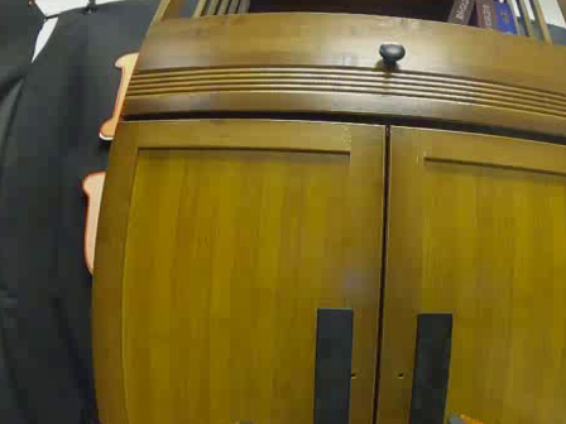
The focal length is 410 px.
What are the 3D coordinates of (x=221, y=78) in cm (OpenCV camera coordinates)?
(-6.7, -15.7, 39.8)

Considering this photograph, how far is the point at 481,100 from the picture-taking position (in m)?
0.359

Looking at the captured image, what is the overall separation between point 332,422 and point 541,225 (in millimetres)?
287

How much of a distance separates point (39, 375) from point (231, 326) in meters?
0.876

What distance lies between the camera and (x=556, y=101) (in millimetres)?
347

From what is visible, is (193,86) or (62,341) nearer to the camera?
(193,86)

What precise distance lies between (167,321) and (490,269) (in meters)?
0.309

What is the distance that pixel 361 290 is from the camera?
340mm

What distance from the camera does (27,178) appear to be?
93.7cm

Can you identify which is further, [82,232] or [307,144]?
[82,232]

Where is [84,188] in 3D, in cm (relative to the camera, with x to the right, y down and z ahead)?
(-50.6, -7.4, 93.7)

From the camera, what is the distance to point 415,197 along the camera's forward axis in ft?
1.148

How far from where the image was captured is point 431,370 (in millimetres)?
306

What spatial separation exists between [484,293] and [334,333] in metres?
0.148

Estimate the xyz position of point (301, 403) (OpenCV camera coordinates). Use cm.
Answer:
(1.1, 19.8, 33.2)

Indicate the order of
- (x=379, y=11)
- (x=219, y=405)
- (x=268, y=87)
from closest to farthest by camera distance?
(x=219, y=405), (x=268, y=87), (x=379, y=11)

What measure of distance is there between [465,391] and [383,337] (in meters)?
0.105

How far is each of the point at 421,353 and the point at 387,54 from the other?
32.3cm

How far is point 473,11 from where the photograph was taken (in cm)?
59.6

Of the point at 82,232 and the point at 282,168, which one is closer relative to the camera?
the point at 282,168

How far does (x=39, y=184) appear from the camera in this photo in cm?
95.3

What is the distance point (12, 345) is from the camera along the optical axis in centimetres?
82.1

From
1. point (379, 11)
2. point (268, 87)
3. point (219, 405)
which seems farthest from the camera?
point (379, 11)
